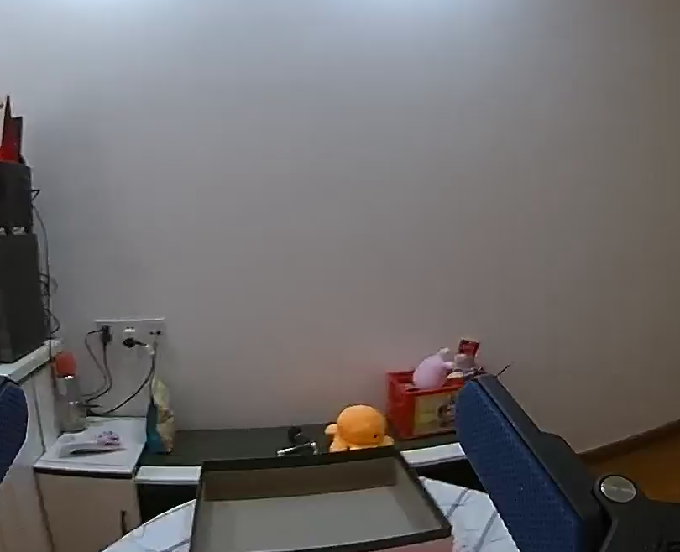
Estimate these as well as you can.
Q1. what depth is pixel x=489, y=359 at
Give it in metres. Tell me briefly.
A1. About 1.84 metres from the camera.

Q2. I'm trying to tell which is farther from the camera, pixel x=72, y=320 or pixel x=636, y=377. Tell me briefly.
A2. Pixel x=636, y=377 is deeper.

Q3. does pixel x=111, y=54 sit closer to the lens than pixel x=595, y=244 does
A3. yes

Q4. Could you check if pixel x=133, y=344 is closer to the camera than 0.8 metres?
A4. no

